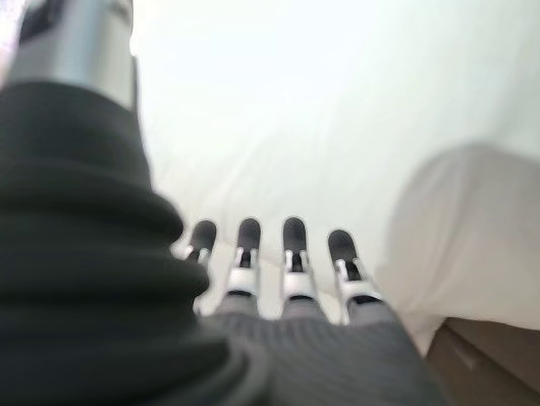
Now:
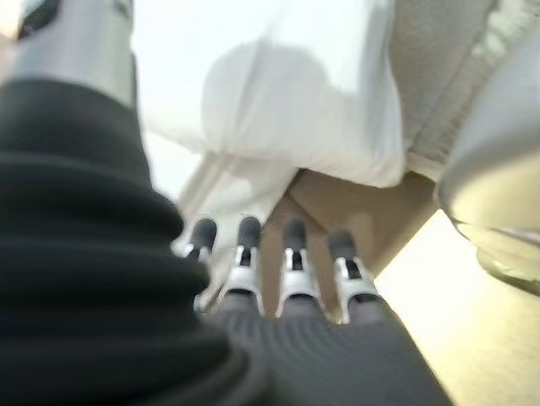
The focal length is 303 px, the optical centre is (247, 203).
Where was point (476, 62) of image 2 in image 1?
out of view
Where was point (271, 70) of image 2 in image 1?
[482, 255]
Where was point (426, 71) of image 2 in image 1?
out of view
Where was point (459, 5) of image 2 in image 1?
out of view
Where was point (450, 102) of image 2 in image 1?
out of view
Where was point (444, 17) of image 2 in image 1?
out of view
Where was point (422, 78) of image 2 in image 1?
out of view
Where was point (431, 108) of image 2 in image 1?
out of view
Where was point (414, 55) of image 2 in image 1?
out of view
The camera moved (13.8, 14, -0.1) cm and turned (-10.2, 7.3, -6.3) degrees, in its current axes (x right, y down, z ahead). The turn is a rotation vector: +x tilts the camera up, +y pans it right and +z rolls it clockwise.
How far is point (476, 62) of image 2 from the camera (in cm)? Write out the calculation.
Same point in image 1: out of view, so can't triangulate
Estimated depth ≈ 29.9 cm
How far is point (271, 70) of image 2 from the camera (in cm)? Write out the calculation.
Same point in image 1: (482, 255)
Lens distortion: small
With the camera's turn undone = (482, 255) rotated by (10.2, -7.3, 6.3) degrees = (418, 219)
Parallax in y = 219 − 70 = 149 px
Pixels from centre = 219 − 203 = 16 px
Depth = (focal length × move down − pixels from centre × move ahead) / parallax = (303 × 14 − 16 × (-0.1)) / 149 = (4242 − (-1.6)) / 149 = 4243.6 / 149 = 28.5 cm
